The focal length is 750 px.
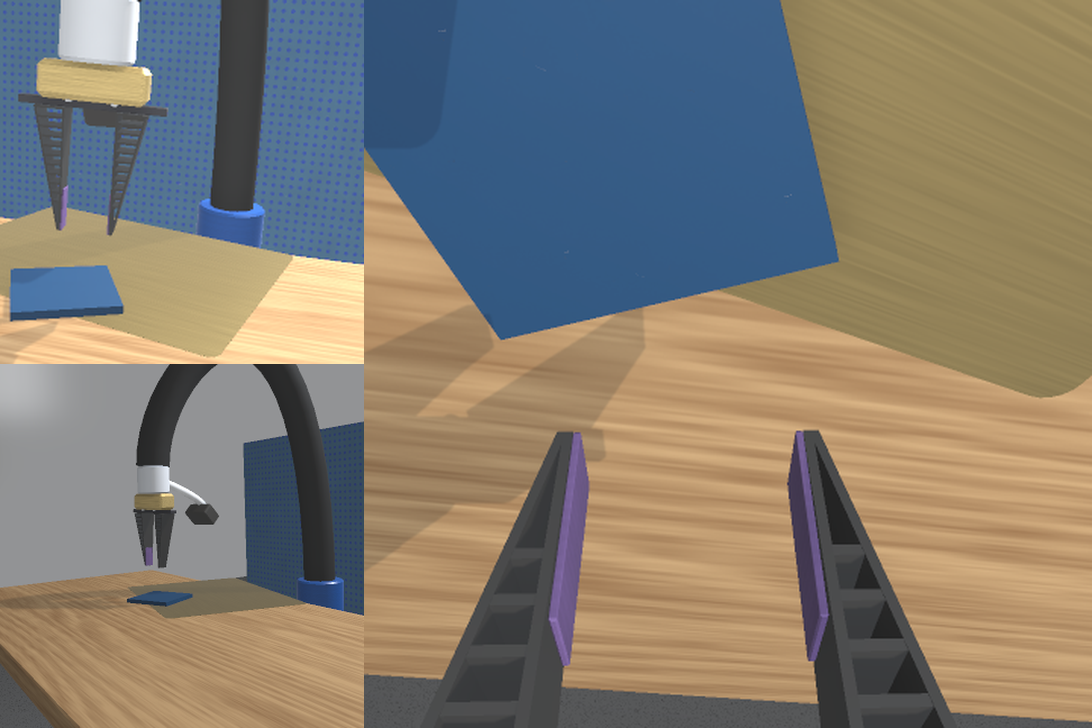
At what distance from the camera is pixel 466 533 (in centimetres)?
27.5

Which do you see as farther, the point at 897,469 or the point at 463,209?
the point at 897,469

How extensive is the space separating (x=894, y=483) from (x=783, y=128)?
0.470 ft

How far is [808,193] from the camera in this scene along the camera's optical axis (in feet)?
0.53

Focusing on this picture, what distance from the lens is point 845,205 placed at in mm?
174

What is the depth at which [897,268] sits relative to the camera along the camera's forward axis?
18.7 centimetres

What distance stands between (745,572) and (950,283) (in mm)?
157

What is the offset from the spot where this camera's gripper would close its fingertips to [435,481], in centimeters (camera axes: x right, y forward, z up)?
(-9.2, 12.1, -2.3)

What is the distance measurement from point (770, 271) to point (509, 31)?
0.250ft

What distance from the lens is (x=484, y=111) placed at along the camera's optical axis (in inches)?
5.82

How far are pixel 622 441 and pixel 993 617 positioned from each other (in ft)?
0.65

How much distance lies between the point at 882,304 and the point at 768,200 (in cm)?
4.9

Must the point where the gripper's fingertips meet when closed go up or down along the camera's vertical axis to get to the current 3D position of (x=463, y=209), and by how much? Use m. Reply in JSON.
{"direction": "up", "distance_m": 0.051}

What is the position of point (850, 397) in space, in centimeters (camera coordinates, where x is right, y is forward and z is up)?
(3.6, 22.2, -1.0)

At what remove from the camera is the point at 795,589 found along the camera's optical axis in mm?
308

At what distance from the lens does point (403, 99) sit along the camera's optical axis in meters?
0.15

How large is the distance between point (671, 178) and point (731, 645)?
25.4cm

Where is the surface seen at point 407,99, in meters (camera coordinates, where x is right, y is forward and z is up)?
(-0.063, 0.146, 0.052)

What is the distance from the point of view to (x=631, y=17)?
0.14 meters

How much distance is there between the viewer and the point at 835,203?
17.3cm

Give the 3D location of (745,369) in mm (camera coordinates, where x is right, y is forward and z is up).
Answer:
(5, 213, -2)

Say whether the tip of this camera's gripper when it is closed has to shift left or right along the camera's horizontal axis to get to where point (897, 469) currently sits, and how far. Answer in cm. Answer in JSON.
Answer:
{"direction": "right", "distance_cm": 6.3}
